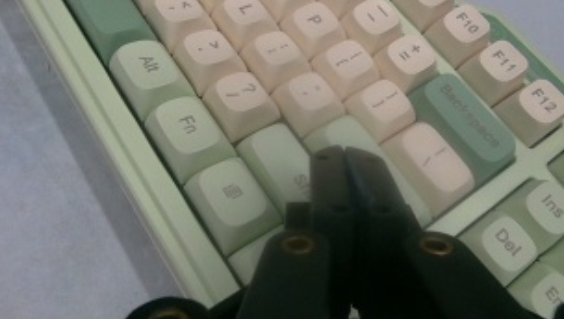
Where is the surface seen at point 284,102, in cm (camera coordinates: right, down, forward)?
(0.1, -1.7, 12.2)

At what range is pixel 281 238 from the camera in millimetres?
73

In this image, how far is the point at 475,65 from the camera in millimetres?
134

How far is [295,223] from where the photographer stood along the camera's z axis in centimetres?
8.3

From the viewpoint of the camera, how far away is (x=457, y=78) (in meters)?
0.128

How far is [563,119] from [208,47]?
0.391 feet

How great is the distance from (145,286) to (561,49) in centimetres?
22.8

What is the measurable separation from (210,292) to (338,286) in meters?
0.037

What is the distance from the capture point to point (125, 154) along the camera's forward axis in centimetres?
11.5

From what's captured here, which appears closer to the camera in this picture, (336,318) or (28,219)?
(336,318)

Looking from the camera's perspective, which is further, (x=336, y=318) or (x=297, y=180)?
(x=297, y=180)

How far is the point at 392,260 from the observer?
75 millimetres

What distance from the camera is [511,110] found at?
12.9cm

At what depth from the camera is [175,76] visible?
0.394 ft

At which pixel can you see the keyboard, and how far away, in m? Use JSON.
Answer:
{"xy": [290, 51], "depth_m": 0.129}

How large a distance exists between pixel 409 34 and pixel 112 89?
3.98 inches

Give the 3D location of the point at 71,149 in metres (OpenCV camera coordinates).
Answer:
(-0.067, -0.003, 0.135)
